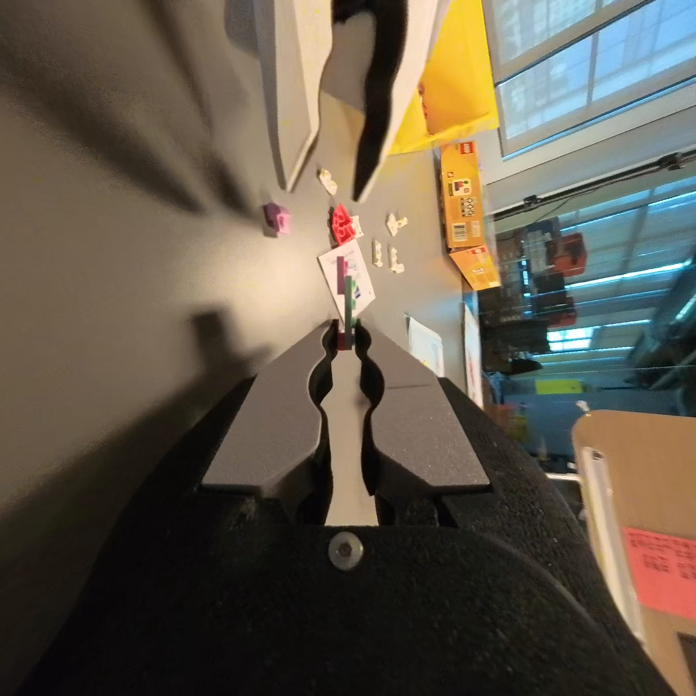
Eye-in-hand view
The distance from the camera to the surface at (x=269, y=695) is 4 cm.
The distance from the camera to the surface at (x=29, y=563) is 7 cm.
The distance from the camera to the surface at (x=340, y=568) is 5 cm.
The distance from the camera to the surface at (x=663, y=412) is 418 cm.
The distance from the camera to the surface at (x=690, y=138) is 240 cm.
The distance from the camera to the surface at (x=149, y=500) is 6 cm.
